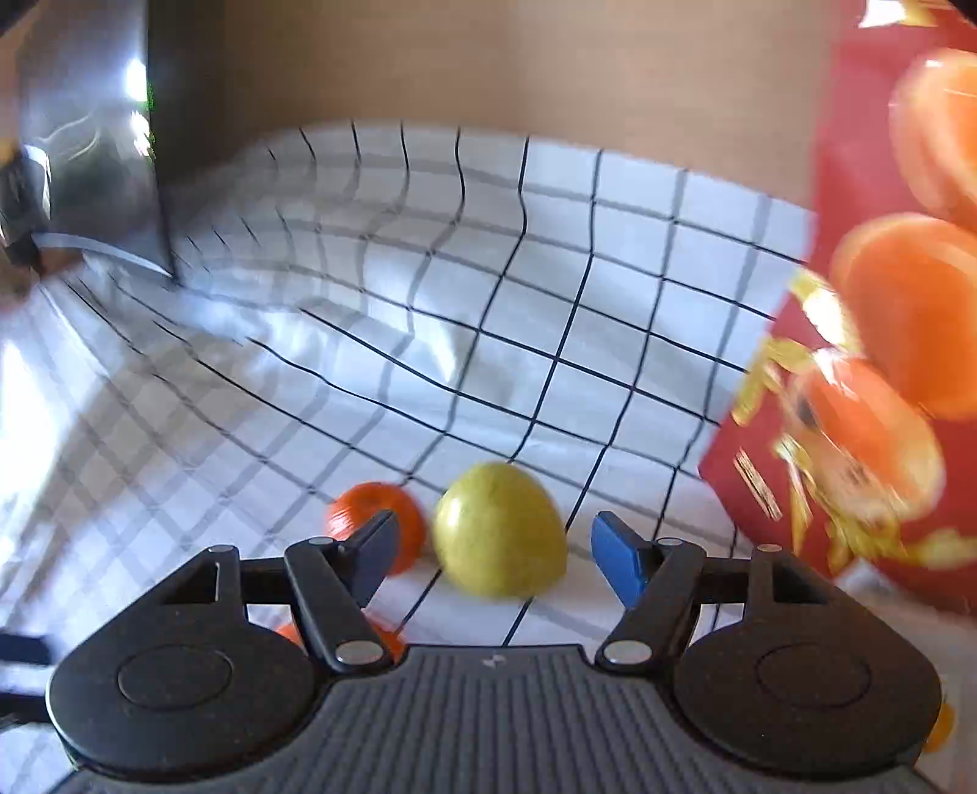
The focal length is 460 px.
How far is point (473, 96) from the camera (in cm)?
22.3
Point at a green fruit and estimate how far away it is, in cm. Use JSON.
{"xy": [500, 539], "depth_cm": 17.6}
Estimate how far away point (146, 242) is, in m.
0.26
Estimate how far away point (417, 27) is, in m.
0.20
